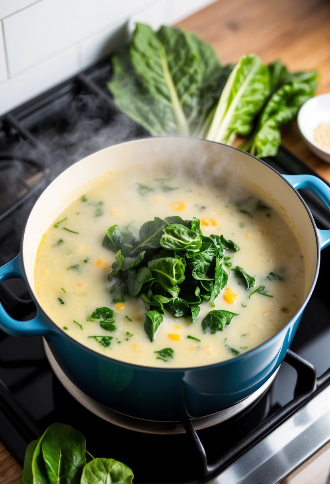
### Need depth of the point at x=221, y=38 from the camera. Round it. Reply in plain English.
Looking through the camera, the point at x=221, y=38 is about 1.09 metres away.

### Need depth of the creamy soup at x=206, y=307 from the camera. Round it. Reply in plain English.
Looking through the camera, the creamy soup at x=206, y=307 is about 0.76 metres away.

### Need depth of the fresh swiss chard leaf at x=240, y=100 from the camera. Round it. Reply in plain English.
Looking through the camera, the fresh swiss chard leaf at x=240, y=100 is about 0.96 metres away.

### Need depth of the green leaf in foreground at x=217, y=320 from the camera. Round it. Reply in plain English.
Looking through the camera, the green leaf in foreground at x=217, y=320 is about 0.74 metres away.

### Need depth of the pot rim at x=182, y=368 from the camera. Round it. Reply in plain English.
Looking through the camera, the pot rim at x=182, y=368 is about 0.66 metres away.

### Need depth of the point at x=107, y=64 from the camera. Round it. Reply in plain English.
Looking through the camera, the point at x=107, y=64 is about 1.02 metres away.

